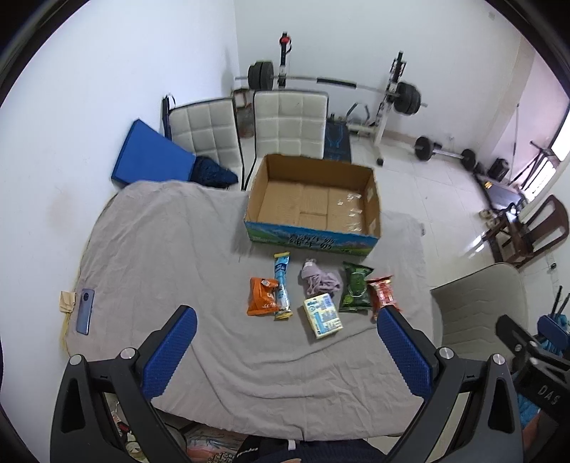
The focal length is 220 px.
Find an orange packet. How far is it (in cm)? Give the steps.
Position in the image: (262, 304)
Endpoints: (262, 314), (265, 278)
Size in pixels = √((265 − 262)² + (314 − 278)²) = 36 px
True size ≈ 8.9 cm
Depth = focal length × true size ÷ size in pixels = 220 × 8.9 ÷ 36 = 54.4 cm
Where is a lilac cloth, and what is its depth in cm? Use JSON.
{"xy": [321, 282], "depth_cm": 51.6}
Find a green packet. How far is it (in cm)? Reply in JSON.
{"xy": [355, 299], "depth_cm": 50.5}
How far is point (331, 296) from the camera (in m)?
0.542
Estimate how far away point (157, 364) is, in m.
0.069
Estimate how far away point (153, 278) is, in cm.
54.2
